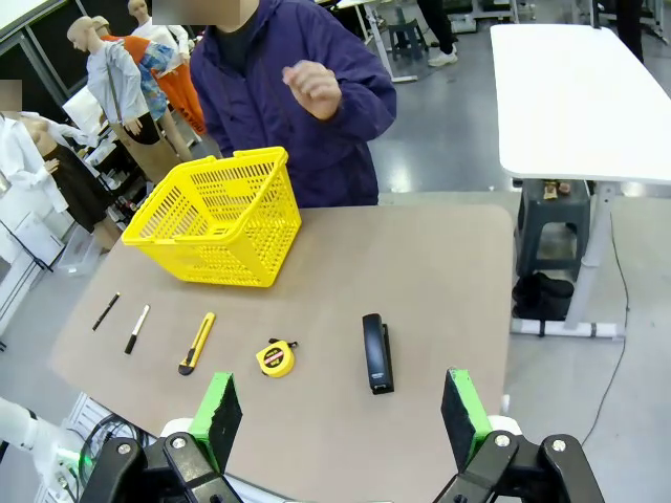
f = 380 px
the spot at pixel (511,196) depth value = 195cm
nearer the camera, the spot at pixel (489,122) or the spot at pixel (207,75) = the spot at pixel (207,75)
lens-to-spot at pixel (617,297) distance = 133cm
